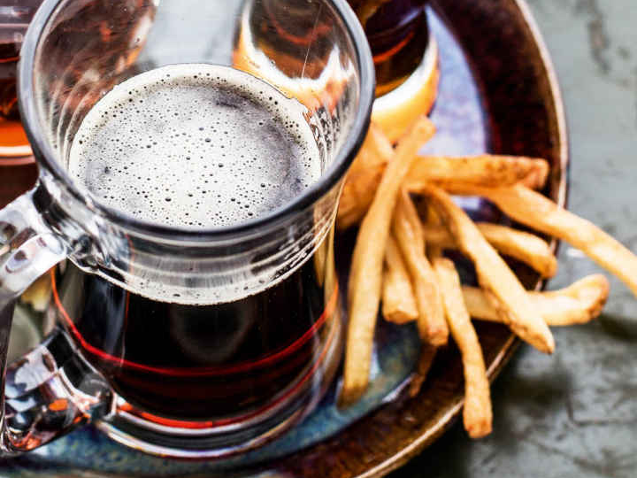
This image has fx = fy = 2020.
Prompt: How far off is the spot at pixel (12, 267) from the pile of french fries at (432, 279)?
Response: Approximately 13.2 centimeters

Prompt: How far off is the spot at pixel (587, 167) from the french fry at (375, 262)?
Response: Approximately 10.8 centimeters

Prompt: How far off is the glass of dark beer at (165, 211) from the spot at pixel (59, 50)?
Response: Approximately 4.6 centimeters

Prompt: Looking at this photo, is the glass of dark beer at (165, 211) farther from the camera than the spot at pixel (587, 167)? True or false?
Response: False

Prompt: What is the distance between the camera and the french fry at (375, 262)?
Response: Approximately 53.4 centimeters

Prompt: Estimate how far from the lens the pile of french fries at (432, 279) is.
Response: Approximately 53.7 centimeters

